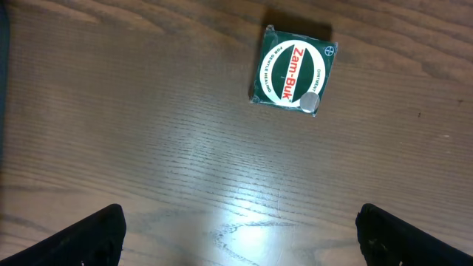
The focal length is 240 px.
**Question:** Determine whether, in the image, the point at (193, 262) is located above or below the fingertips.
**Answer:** Below

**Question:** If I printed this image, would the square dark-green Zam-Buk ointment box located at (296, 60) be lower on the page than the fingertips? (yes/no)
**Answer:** No

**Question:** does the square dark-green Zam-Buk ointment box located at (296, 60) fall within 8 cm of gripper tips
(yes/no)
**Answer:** No

